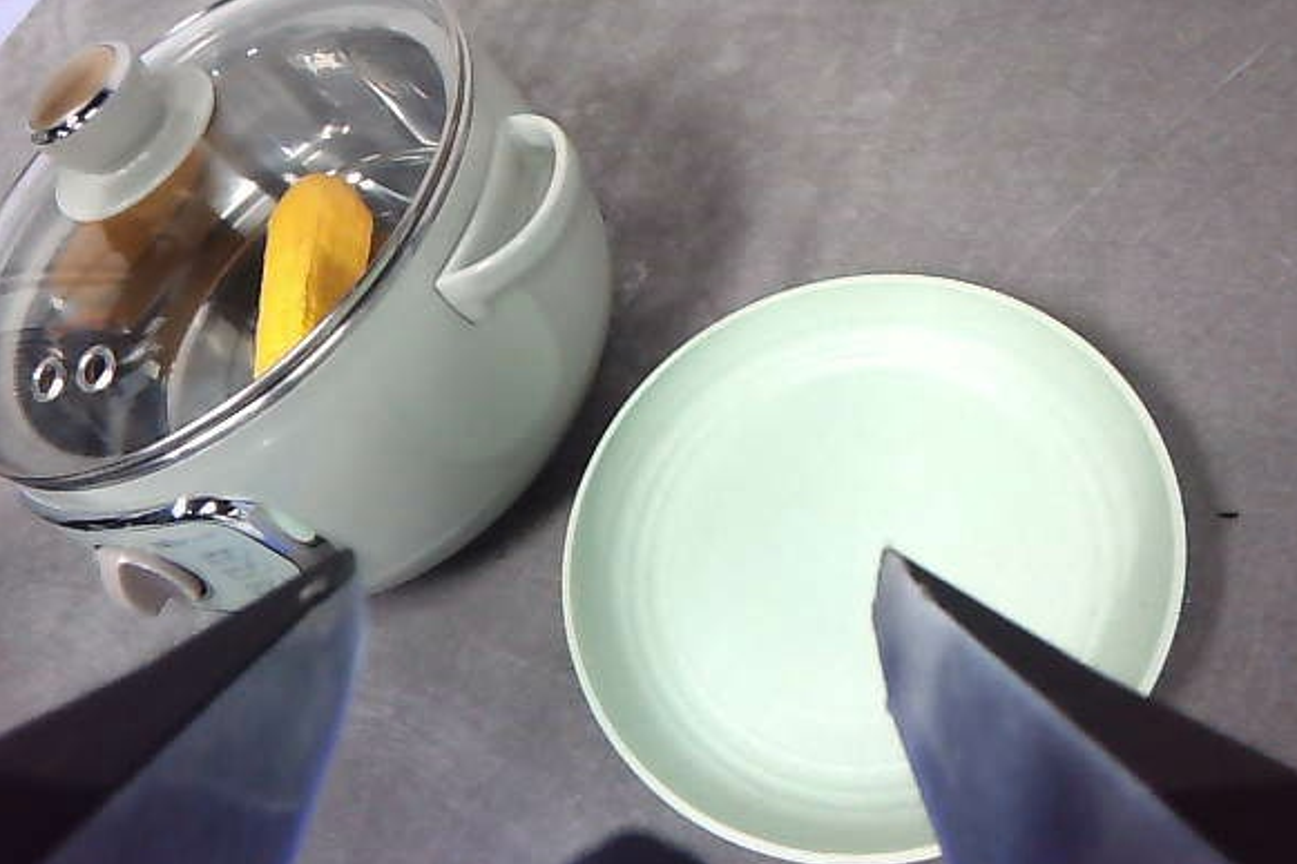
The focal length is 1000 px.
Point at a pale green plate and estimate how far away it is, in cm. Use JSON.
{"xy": [858, 416], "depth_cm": 36.9}
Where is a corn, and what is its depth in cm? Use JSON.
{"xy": [322, 226], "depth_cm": 43.7}
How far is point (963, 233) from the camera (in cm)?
39.6
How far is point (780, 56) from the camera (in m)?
0.491
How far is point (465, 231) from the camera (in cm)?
33.1
